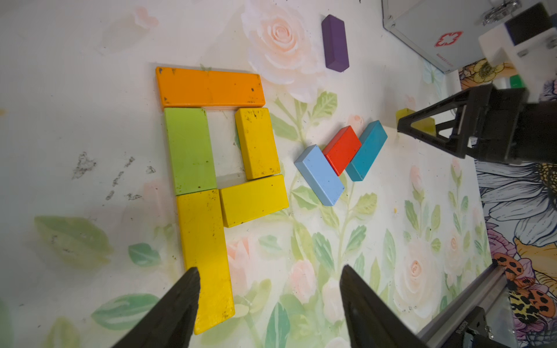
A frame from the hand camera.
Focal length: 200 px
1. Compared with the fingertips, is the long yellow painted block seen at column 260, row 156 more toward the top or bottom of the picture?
Top.
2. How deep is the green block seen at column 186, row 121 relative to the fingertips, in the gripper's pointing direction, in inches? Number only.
3.3
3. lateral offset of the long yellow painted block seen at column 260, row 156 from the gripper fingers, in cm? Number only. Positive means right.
-1.1
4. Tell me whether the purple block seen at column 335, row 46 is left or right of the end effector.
right
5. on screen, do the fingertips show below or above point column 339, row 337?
Above.
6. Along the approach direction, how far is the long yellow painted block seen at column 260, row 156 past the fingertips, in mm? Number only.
98
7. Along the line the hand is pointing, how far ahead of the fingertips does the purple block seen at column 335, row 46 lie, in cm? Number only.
22.3
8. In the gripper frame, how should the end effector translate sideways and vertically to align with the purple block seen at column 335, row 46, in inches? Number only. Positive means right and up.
3.2, 4.2
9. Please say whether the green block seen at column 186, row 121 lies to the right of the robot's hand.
Nope.
